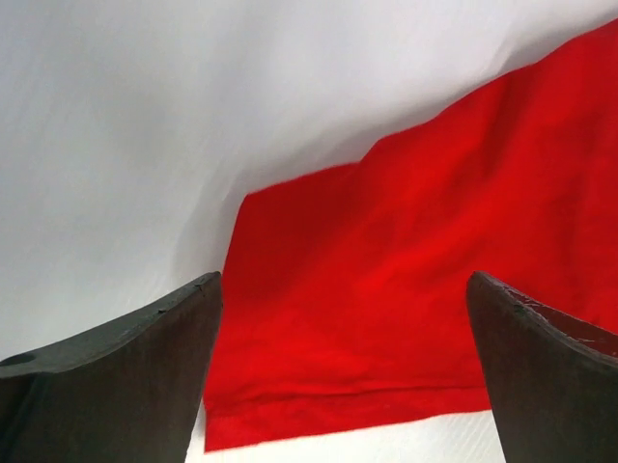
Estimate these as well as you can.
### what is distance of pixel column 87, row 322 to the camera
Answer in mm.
Somewhere near 180 mm.

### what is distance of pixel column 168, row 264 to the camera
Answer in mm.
Somewhere near 183 mm.

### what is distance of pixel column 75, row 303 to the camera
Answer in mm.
Somewhere near 179 mm.

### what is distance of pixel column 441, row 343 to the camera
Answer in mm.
Somewhere near 214 mm.

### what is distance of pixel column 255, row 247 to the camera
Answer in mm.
Somewhere near 187 mm.

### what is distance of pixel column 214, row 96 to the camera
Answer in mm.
Somewhere near 175 mm.

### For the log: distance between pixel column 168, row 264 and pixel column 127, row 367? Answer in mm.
About 97 mm apart.

